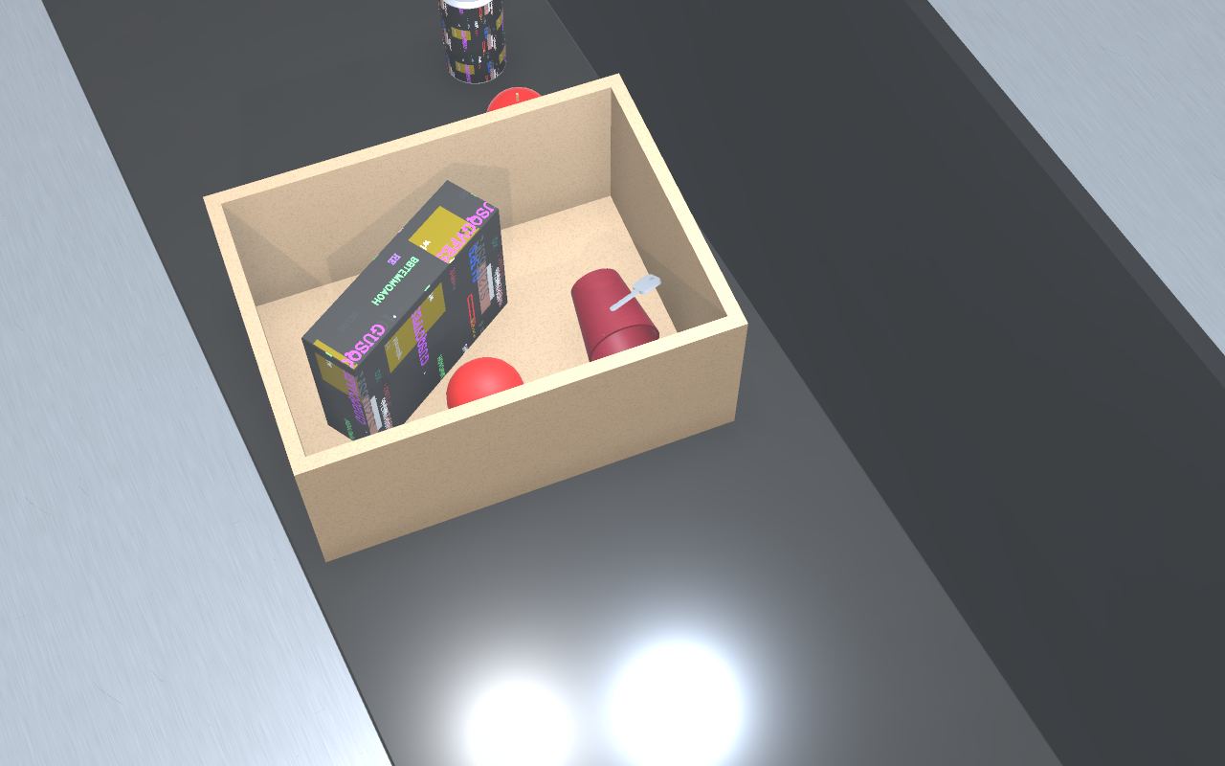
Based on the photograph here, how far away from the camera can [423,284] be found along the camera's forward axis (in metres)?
1.396

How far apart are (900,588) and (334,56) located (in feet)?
2.747

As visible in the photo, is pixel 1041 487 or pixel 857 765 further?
pixel 1041 487

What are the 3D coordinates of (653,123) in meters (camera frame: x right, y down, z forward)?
(0.059, -0.378, 2.326)

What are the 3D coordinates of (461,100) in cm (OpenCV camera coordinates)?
(-16.1, -30.2, 170.7)

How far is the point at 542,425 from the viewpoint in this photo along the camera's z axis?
54.11 inches

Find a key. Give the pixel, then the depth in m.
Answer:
(639, 287), 1.493 m

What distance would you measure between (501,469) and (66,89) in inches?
57.99

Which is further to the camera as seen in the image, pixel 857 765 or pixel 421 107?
pixel 421 107

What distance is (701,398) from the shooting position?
4.745ft

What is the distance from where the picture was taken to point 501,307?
61.60 inches

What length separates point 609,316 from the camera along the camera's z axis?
1484 millimetres

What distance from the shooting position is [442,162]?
149.3cm

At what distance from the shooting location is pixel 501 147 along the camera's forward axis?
150.8 cm

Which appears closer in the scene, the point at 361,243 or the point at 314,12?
the point at 361,243

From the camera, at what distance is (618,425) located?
4.686 ft

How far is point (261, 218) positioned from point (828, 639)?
0.636 m

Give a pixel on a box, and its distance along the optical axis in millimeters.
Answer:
(409, 315), 1390 millimeters

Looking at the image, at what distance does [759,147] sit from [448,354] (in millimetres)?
654
